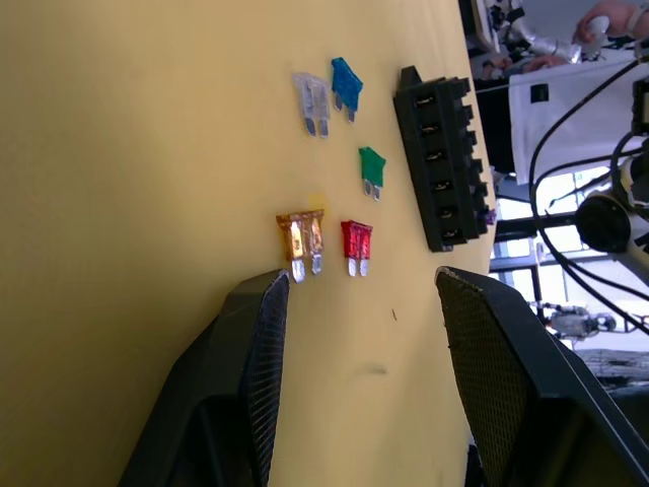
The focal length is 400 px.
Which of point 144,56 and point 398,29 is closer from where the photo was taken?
point 144,56

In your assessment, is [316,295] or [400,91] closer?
[316,295]

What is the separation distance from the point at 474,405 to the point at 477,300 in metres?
0.022

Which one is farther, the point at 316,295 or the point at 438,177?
the point at 438,177

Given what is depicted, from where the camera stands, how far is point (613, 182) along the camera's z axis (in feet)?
1.328

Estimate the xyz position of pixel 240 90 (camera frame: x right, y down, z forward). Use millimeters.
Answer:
(-22, -39, 101)

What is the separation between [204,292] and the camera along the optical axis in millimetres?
83

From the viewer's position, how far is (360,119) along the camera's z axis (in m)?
0.172

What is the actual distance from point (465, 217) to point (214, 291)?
0.578 feet

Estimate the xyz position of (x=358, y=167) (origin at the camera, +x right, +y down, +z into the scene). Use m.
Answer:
(0.013, -0.031, 0.163)

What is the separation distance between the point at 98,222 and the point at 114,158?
12mm

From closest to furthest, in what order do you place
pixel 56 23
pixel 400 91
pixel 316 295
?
pixel 56 23, pixel 316 295, pixel 400 91

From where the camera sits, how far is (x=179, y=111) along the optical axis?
8.3 cm

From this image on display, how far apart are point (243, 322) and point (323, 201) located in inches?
2.85

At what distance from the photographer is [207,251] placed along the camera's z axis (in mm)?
85

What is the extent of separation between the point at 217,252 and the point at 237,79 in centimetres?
4.5

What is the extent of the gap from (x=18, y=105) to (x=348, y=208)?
0.352ft

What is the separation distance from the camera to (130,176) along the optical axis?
0.071 meters

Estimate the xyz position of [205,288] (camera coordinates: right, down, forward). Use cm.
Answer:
(-2.5, 0.9, 8.3)

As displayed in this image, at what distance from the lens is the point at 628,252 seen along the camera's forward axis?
0.411 m

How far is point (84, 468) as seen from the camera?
2.39 inches

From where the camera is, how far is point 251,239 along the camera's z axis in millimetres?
98

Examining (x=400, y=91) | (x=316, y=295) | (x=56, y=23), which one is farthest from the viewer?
(x=400, y=91)
